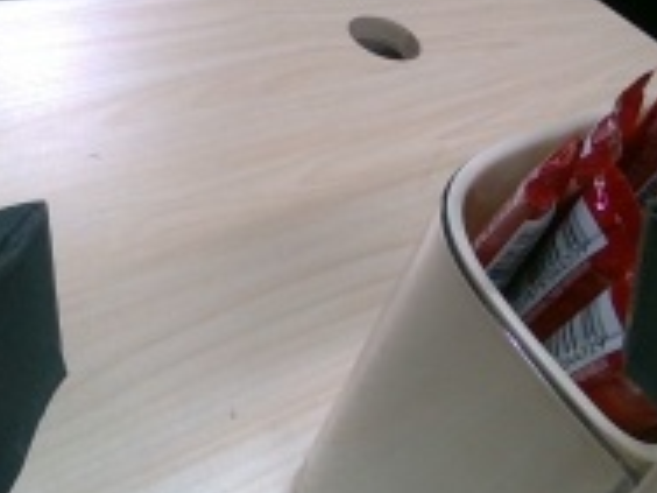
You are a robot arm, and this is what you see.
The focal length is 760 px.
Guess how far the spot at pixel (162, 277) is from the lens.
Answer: It's about 11.9 inches away.
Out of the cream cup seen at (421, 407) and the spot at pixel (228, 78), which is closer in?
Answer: It's the cream cup seen at (421, 407).
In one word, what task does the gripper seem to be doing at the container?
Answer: Picking
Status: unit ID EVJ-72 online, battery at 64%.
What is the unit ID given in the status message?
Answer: The unit ID is EVJ-72.
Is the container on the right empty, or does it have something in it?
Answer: It has something in it
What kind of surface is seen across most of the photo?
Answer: It is a light wood-grain tabletop with a round hole in it.
